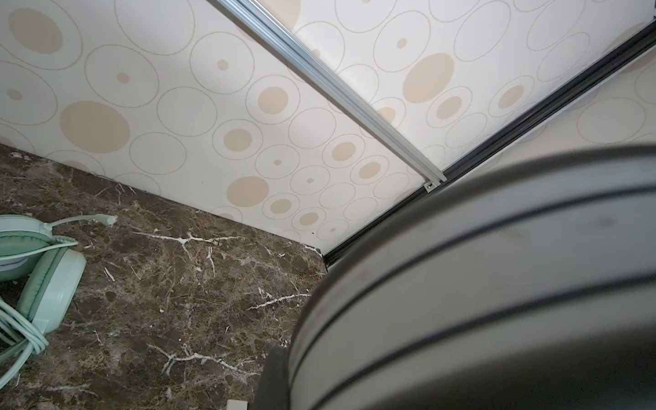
Question: Tell me how far into the scene the spot at pixel (84, 311) sits, measured from the camera.
Answer: 42.4 cm.

Question: Next: the spot at pixel (211, 324) or the spot at pixel (297, 272), which is closer to the camera?
Answer: The spot at pixel (211, 324).

Question: Which one's further back, the spot at pixel (168, 7) or the spot at pixel (97, 146)?
Answer: The spot at pixel (97, 146).

Question: When you look at this picture and think about how far things are from the camera, which would you say is nearer, the spot at pixel (208, 29) or the spot at pixel (412, 144)?
Answer: The spot at pixel (208, 29).

Question: Could you tell me how far apart the spot at pixel (412, 144) and the spot at pixel (208, 29) really are?
Answer: 52.0 cm.

